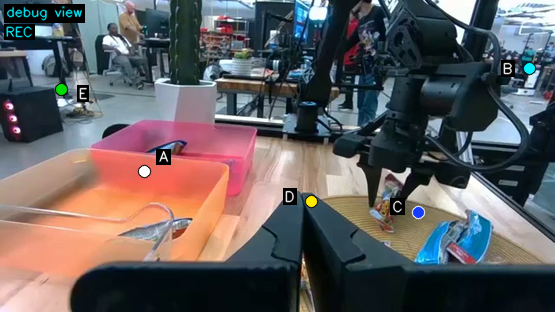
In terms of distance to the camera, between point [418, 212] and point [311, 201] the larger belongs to point [418, 212].
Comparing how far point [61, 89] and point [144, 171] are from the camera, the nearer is point [144, 171].
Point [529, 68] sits 3.67 m from the camera.
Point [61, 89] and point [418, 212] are 4.88 m apart.
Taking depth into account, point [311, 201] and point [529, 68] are 5.00 m apart.
